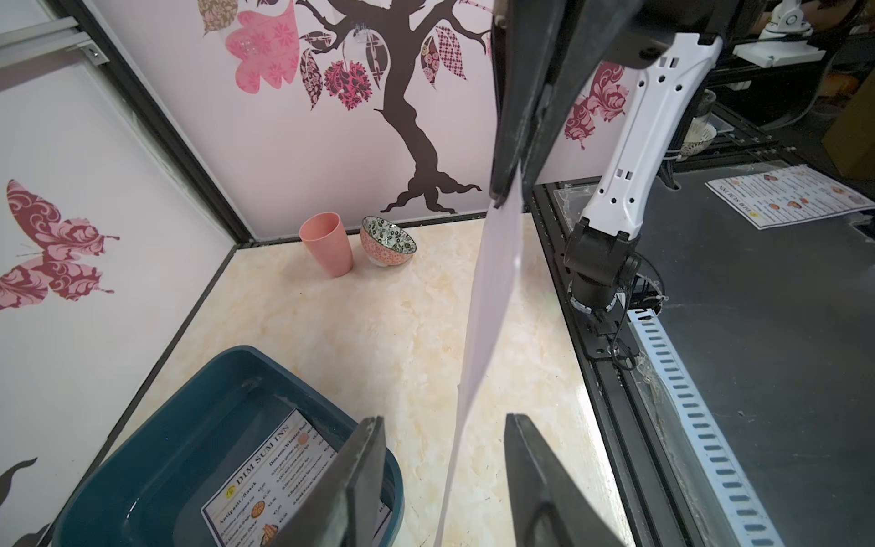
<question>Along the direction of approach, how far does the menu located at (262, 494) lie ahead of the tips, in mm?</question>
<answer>158</answer>
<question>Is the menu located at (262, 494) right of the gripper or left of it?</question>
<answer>left</answer>
